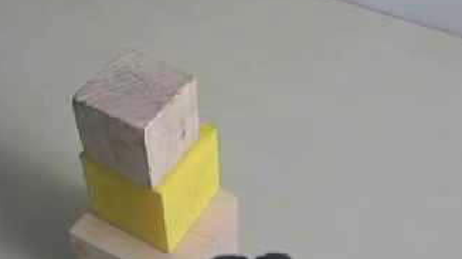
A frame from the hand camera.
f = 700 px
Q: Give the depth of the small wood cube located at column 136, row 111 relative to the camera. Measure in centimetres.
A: Somewhere near 37.0 cm.
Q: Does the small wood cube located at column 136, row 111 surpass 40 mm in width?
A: Yes
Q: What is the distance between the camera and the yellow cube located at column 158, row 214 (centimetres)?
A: Roughly 41.1 cm from the viewpoint.
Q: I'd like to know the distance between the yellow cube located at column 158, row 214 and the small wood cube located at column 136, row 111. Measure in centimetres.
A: About 7.3 cm apart.
